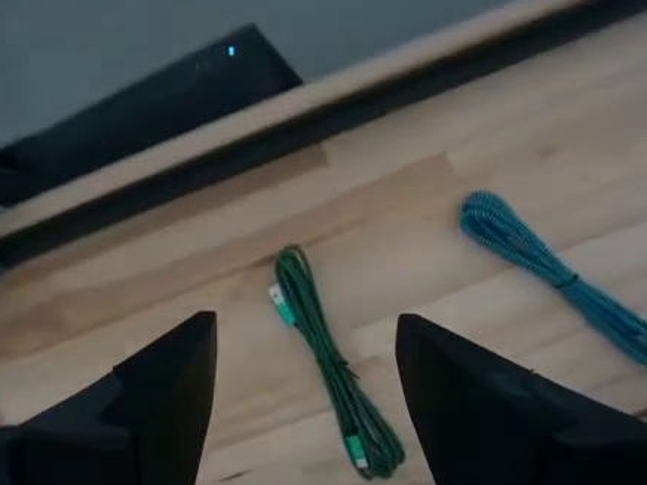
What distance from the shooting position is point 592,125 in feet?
1.14

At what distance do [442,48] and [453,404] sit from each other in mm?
303

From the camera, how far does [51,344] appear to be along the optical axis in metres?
0.34

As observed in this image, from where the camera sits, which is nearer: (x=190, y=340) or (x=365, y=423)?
(x=190, y=340)

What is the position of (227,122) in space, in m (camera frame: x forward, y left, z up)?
(0.336, 0.068, 0.085)

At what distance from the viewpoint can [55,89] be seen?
3.346 feet

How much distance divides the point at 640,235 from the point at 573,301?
0.210 feet

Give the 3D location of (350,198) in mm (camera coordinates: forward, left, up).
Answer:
(343, -18, 31)

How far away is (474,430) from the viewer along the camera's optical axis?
0.254ft

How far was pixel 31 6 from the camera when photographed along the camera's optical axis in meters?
1.03

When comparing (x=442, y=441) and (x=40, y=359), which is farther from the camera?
(x=40, y=359)

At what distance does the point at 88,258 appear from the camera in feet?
1.11

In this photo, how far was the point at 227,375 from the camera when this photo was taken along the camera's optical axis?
13.30 inches

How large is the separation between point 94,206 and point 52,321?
0.09 meters

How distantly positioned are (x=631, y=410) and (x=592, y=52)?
0.798ft

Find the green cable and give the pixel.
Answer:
[334,362]

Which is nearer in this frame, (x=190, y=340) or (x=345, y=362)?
(x=190, y=340)

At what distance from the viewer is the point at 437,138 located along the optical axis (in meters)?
0.34
